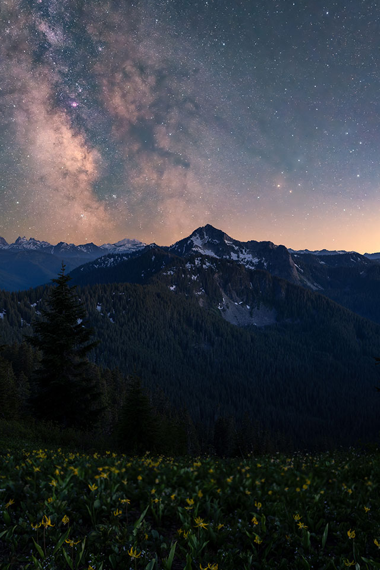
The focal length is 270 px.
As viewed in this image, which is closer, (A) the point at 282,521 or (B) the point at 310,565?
(B) the point at 310,565

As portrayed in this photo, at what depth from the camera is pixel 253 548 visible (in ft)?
11.6

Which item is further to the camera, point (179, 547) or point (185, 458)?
point (185, 458)

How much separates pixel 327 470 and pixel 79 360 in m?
19.4

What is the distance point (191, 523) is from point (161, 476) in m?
1.38

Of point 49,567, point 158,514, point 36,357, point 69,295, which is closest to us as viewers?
point 49,567

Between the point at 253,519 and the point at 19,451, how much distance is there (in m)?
7.02

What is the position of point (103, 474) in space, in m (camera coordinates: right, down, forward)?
(-1.53, 3.36, 4.76)

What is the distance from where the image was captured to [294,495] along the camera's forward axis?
5.01 meters

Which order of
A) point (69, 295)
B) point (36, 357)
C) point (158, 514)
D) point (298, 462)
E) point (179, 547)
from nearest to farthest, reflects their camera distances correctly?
point (179, 547) < point (158, 514) < point (298, 462) < point (69, 295) < point (36, 357)

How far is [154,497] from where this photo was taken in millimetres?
4573

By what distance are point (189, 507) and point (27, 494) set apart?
8.28 feet

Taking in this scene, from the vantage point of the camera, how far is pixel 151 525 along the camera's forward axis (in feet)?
13.6

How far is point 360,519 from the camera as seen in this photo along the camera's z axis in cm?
440

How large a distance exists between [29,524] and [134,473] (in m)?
2.25

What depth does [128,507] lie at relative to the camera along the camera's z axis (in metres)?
4.41

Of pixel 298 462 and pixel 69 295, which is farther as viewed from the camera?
pixel 69 295

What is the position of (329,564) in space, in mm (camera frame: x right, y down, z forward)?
(1657, 3352, 3238)

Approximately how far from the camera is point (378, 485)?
19.2ft

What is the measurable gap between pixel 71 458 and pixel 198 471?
9.77 ft

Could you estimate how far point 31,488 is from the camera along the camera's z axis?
4378 mm

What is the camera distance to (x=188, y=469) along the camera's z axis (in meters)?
5.75

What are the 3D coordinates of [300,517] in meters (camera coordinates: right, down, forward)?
(1.69, 3.60, 4.17)
